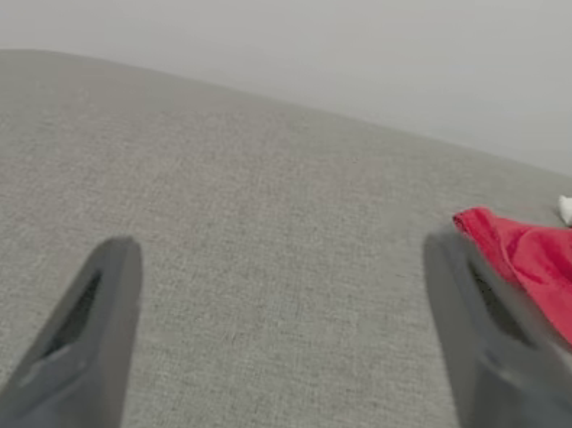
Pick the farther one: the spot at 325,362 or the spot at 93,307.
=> The spot at 325,362
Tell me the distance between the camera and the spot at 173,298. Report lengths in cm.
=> ~31.5 cm
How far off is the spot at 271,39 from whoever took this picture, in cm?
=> ~66.4 cm
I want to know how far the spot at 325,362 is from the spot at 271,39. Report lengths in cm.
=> ~42.9 cm
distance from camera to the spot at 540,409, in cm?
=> ~7.2 cm
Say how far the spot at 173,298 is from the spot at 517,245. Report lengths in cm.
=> ~17.5 cm
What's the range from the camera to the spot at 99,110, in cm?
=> ~45.5 cm
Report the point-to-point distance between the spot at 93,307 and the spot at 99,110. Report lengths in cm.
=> ~38.3 cm
